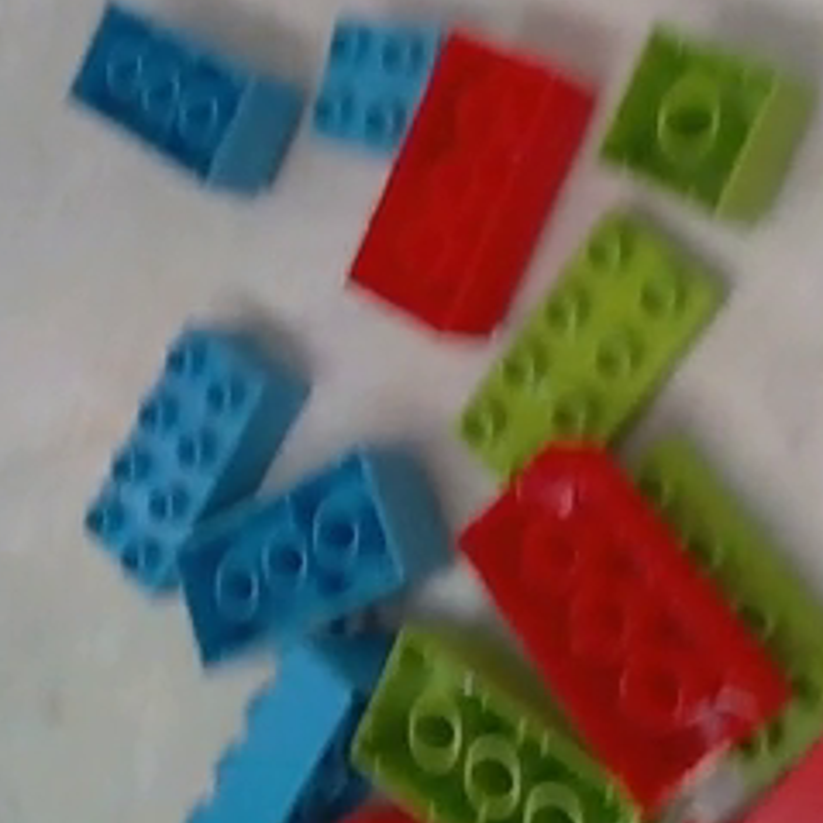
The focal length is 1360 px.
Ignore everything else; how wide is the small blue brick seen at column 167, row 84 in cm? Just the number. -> 3.2
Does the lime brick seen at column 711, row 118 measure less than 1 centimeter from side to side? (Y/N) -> N.
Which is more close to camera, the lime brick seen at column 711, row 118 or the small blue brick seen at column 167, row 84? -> lime brick
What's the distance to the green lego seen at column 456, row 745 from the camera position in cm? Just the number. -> 27.9
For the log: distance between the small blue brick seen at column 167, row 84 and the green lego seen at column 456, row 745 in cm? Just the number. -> 18.1
